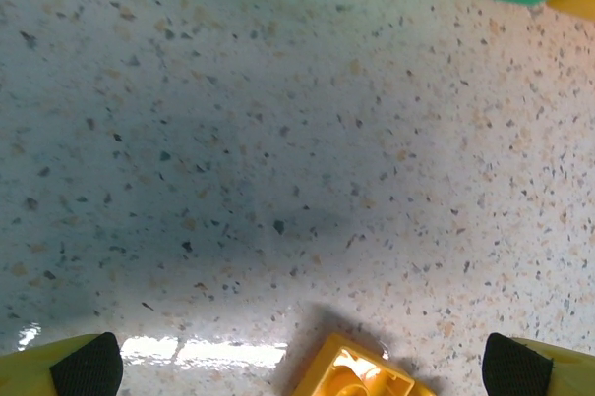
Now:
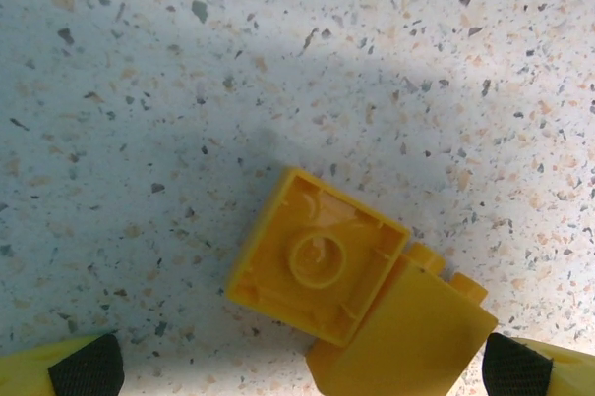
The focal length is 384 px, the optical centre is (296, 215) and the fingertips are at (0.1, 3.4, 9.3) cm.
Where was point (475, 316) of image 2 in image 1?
out of view
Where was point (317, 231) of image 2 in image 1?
[352, 383]
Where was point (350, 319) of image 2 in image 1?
out of view
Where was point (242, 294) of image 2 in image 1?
out of view
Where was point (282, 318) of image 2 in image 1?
out of view
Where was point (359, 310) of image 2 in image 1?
out of view
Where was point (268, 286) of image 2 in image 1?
out of view
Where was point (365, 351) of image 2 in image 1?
out of view
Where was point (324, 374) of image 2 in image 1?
out of view
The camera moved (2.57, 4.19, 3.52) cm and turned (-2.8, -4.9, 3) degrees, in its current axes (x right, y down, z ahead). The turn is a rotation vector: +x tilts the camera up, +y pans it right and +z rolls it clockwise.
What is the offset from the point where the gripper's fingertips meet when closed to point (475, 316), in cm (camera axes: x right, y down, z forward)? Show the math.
Match in image 1: out of view, so can't triangulate
Estimated depth ~ 9.3 cm
Right of the camera = (x - centre x) * depth / focal length = (475 - 296) * 9.3 / 384 = 4.3 cm
Down from the camera = (y - centre y) * depth / focal length = (316 - 215) * 9.3 / 384 = 2.4 cm
From the fingertips = (right, down, depth) - fingertips = (4.3, 2.4, 9.3) - (0.1, 3.4, 9.3) = (4.2, -1.0, 0.0) cm
Between the fingers? maybe
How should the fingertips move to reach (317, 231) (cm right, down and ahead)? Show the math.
Match in image 1: (352, 383)
Lens distortion: small
Corrected for the turn = (352, 383) rotated by (2.8, 4.9, -3) degrees = (393, 360)
Disparity in y = 360 - 231 = 129 px
Pixels from centre = 360 - 215 = 145 px
Depth = (focal length * move down - pixels from centre * move ahead) / disparity = (384 * 4.19 - 145 * 3.52) / 129 = (1608.96 - 510.4) / 129 = 1098.56 / 129 = 8.5 cm
Right of the camera = (x - centre x) * depth / focal length = (317 - 296) * 8.5 / 384 = 0.5 cm
Down from the camera = (y - centre y) * depth / focal length = (231 - 215) * 8.5 / 384 = 0.4 cm
From the fingertips = (right, down, depth) - fingertips = (0.5, 0.4, 8.5) - (0.1, 3.4, 9.3) = (0.4, -3.0, -0.8) cm
Between the fingers? no
